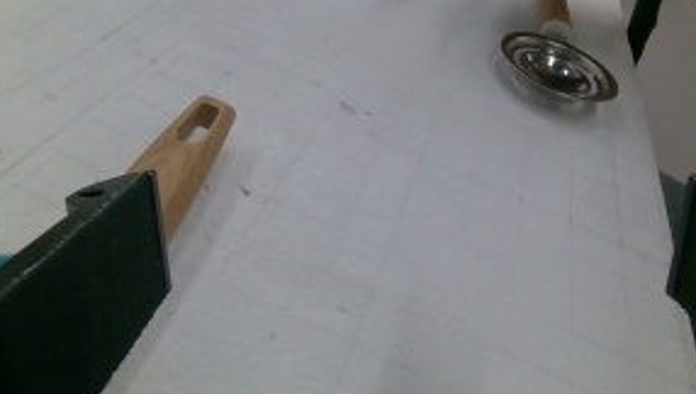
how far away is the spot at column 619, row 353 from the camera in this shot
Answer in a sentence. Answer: I'd say 19.0 cm.
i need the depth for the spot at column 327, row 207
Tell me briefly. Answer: Around 20.2 cm.
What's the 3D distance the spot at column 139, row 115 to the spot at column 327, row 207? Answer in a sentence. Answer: It's about 8.3 cm.
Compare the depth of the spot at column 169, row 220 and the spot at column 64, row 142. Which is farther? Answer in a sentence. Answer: The farther one is the spot at column 64, row 142.
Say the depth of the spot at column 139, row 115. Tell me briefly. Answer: Close to 21.0 cm.
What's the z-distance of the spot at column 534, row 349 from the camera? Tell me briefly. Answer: About 18.2 cm.
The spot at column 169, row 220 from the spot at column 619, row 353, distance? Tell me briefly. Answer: Looks like 16.2 cm.
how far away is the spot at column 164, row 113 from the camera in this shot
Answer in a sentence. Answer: It's 21.4 cm away.
